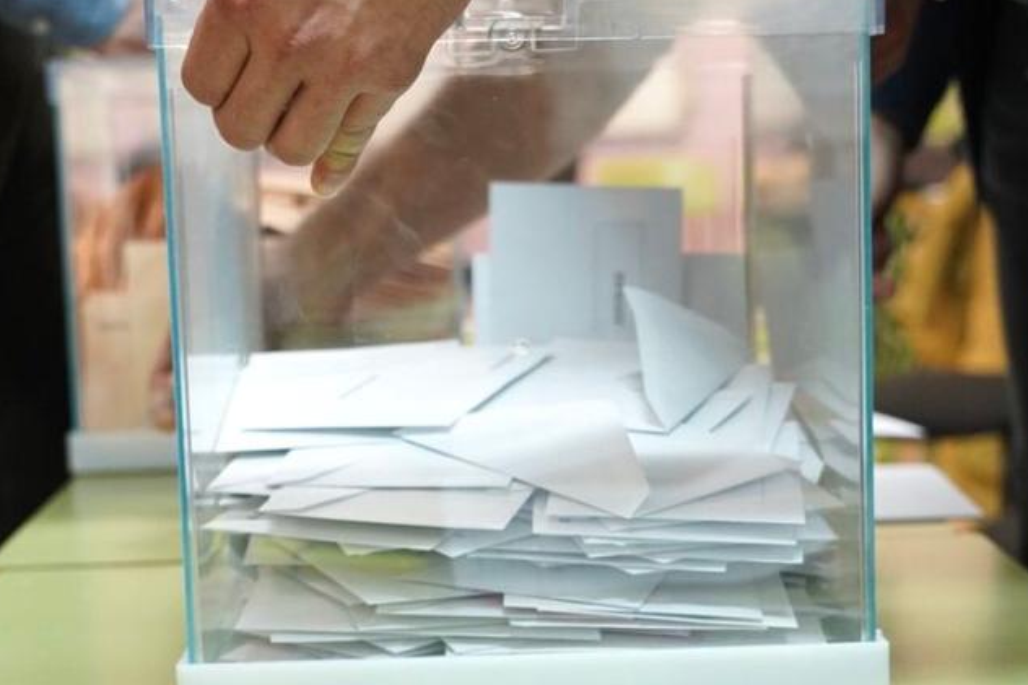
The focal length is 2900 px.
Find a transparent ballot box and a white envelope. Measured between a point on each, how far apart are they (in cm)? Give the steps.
Transparent ballot box: at (540, 366), depth ≈ 139.9 cm
White envelope: at (381, 394), depth ≈ 136.0 cm
Gap in the image plane ≈ 7.7 cm
Depth gap = 139.9 − 136.0 = 3.9 cm
Distance = √(gap in the image plane² + depth gap²) = √(7.7² + 3.9²) = 8.6 cm
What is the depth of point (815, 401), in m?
1.347
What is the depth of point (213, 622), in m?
1.301
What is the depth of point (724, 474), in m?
1.306
